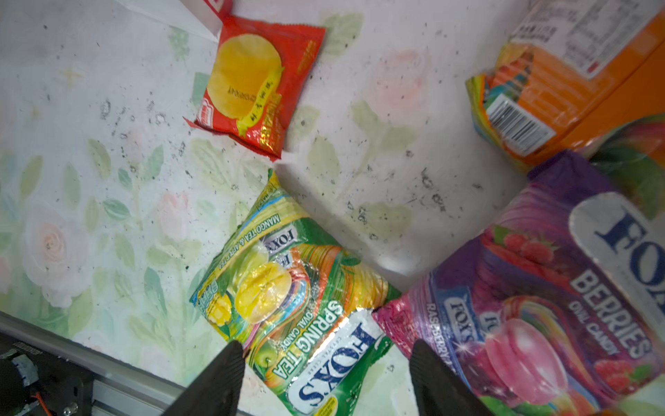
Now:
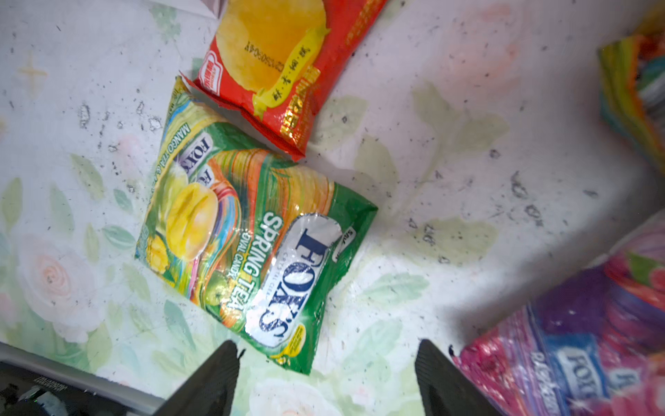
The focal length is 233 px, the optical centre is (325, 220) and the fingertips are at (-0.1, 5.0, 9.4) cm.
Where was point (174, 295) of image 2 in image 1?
[155, 263]
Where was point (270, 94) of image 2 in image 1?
[248, 117]
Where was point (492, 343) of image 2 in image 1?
[402, 301]
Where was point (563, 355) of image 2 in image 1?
[448, 304]
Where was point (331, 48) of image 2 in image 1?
[287, 78]
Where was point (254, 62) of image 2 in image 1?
[235, 100]
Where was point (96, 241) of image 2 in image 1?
[96, 213]
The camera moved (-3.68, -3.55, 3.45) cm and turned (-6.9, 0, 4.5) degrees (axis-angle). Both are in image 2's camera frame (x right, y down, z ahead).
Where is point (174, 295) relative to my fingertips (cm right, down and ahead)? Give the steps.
Match in image 1: (155, 263)
Lens distortion: small
With the camera's turn undone = (155, 263) rotated by (6.9, 0, -4.5) degrees = (161, 247)
Shift in y = 247 − 295 = -48 px
Pixels from centre = 247 − 220 = 27 px
Depth = (focal length × move down − pixels from centre × move ahead) ÷ shift = (233 × (-3.55) − 27 × 3.45) ÷ (-48) = (-827.15 − 93.15) ÷ (-48) = -920.3 ÷ (-48) = 19.2 cm
Right of the camera ≈ -12.4 cm
Down from the camera ≈ 5.7 cm
Offset = (right, down, depth) − fingertips = (-12.4, 5.7, 19.2) − (-0.1, 5.0, 9.4) = (-12.3, 0.7, 9.8) cm
Between the fingers? no
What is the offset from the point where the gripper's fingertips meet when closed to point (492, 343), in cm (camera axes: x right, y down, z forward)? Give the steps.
Match in image 1: (402, 301)
Lens distortion: small
With the camera's turn undone = (402, 301) rotated by (6.9, 0, -4.5) degrees = (404, 265)
Shift in x = 404 − 492 = -88 px
Pixels from centre = 404 − 325 = 79 px
Depth = (focal length × move right − pixels from centre × move ahead) ÷ shift = (233 × (-3.68) − 79 × 3.45) ÷ (-88) = (-857.44 − 272.55) ÷ (-88) = -1129.99 ÷ (-88) = 12.8 cm
Right of the camera ≈ 9.2 cm
Down from the camera ≈ 6.3 cm
Offset = (right, down, depth) − fingertips = (9.2, 6.3, 12.8) − (-0.1, 5.0, 9.4) = (9.3, 1.3, 3.4) cm
Between the fingers? no
